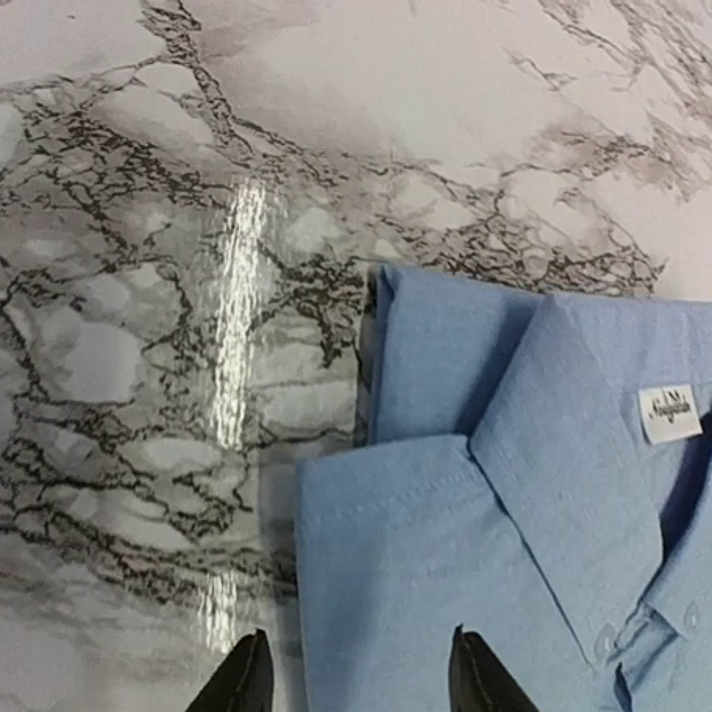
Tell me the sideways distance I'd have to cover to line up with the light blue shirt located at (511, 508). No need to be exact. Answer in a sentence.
The TCP must translate sideways to align with the light blue shirt located at (511, 508), by 4 cm right.

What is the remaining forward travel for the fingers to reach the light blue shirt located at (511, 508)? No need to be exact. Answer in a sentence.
The light blue shirt located at (511, 508) lies ahead of the gripper tips, along the gripper axis, by 5 cm.

